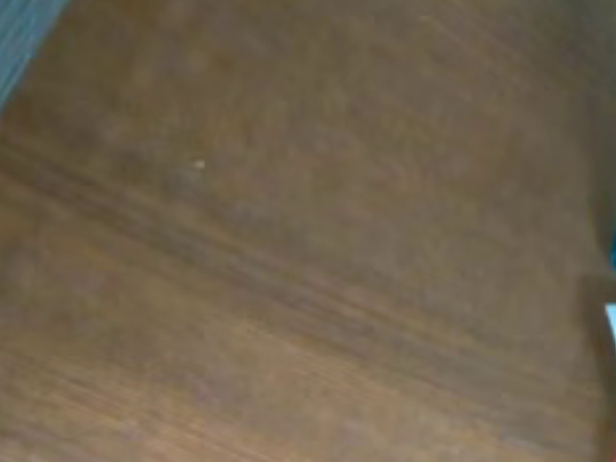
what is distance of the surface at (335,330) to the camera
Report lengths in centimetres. 41.2 centimetres.
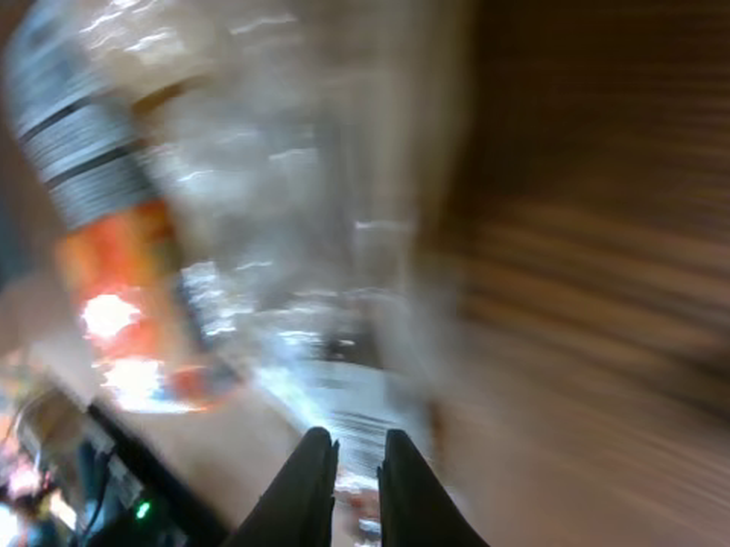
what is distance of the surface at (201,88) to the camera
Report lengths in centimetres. 12.1 centimetres.
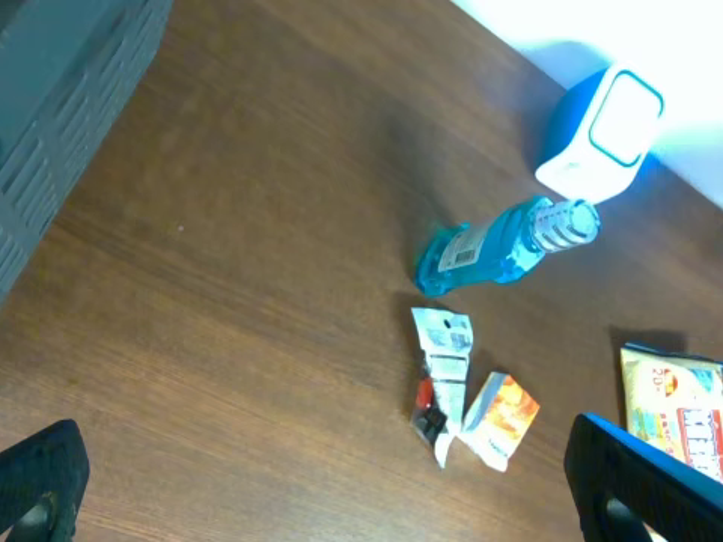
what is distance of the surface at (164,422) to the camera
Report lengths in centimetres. 36.2 centimetres.
